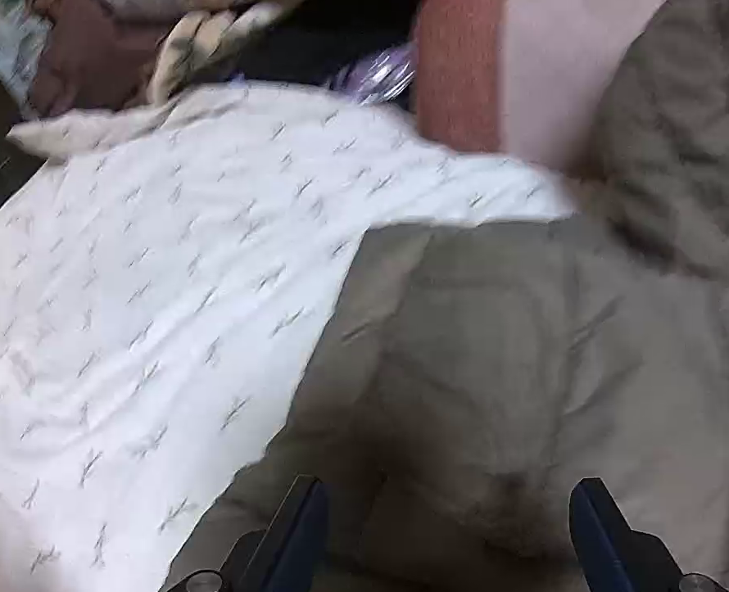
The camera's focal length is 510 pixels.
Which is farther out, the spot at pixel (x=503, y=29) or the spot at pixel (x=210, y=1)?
Of the two, the spot at pixel (x=503, y=29) and the spot at pixel (x=210, y=1), the farther is the spot at pixel (x=210, y=1).
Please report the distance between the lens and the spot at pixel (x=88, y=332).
In this image, the depth of the spot at pixel (x=88, y=332) is roughly 362 mm.
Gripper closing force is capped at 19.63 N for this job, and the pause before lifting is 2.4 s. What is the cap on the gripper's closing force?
The closing force is capped at 19.63 N.
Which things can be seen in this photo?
A puffy grey-brown garment, a white patterned cloth, reddish and pink material, a shiny purple item, other bundled fabrics and two dark gripper fingers are in view.
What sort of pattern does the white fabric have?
The white fabric is dotted with small, dark, sprig-like marks.
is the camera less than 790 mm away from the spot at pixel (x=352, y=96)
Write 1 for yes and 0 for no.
1
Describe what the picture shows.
A gripper with two dark fingers is held over a puffy grey-brown garment lying beside a white patterned cloth, with more fabrics and a shiny purple item behind.
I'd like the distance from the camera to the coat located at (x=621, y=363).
The distance from the camera to the coat located at (x=621, y=363) is 176 mm.
